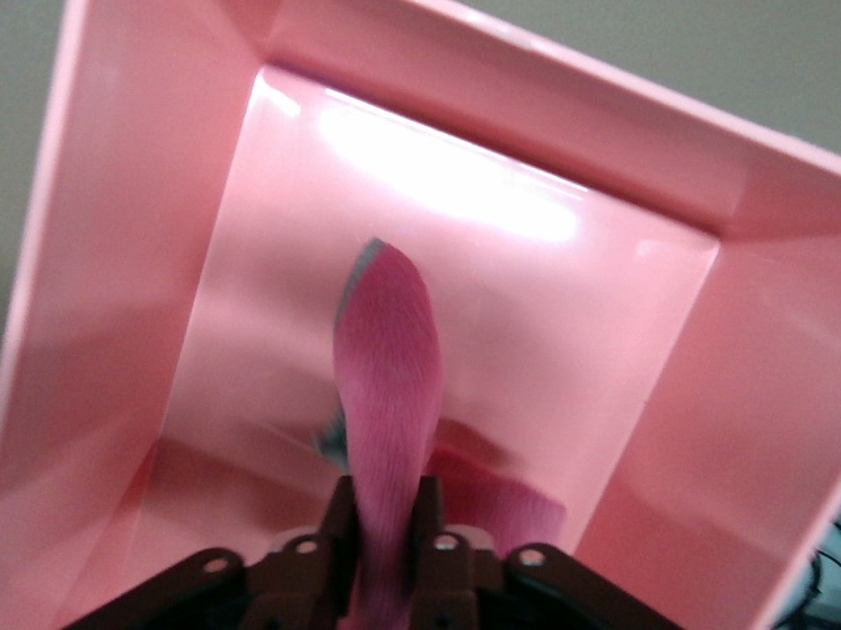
Looking at this frame, how far are the fingertips from the crimson-magenta cloth at (386, 394)?

0.042 meters

